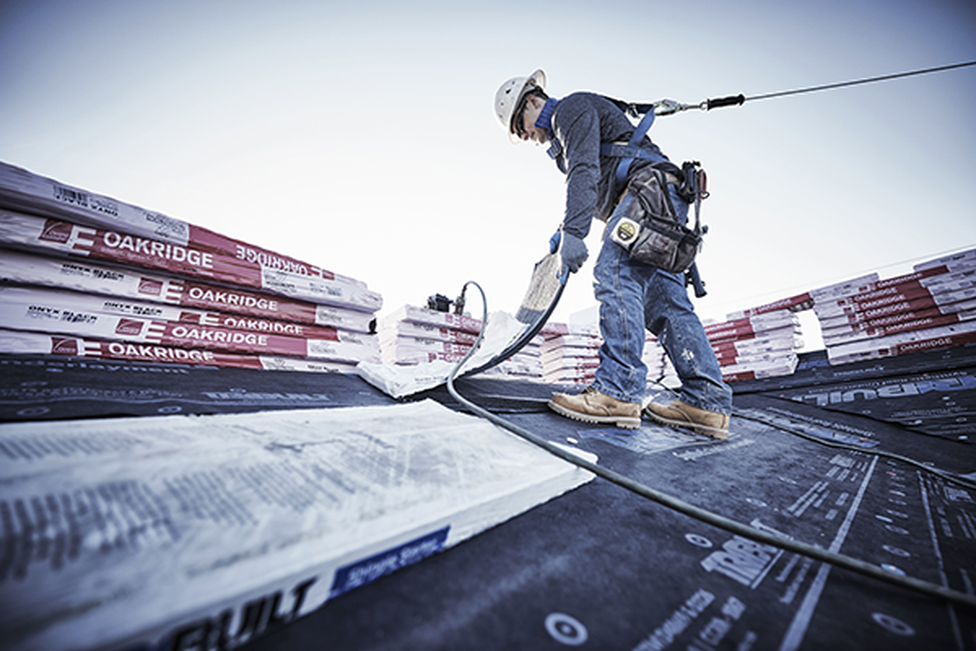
**I'd like to know the width of the tan work boot at [597, 409]. Reply in plain English.**
The true width of the tan work boot at [597, 409] is 0.10 m.

**Distance from camera: which is greater, the safety harness at [659, 161] or the white hard hat at [514, 98]? Reply in plain English.**
Comparing the white hard hat at [514, 98] and the safety harness at [659, 161], the more distant object is the white hard hat.

**how big is the safety harness at [659, 161] lengthwise
Reply in plain English.**
In real life, the safety harness at [659, 161] is about 0.81 m long.

